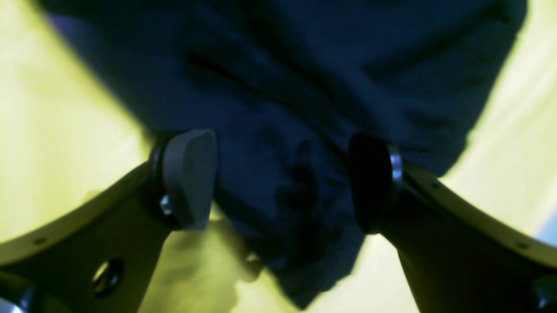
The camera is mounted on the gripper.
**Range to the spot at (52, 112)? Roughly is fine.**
Close to 12 cm.

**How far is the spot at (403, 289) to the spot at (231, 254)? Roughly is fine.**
Close to 21 cm.

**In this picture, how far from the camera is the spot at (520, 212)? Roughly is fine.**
Looks like 31 cm.

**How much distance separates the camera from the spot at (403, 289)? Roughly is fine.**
Estimated at 26 cm.

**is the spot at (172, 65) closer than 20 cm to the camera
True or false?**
True

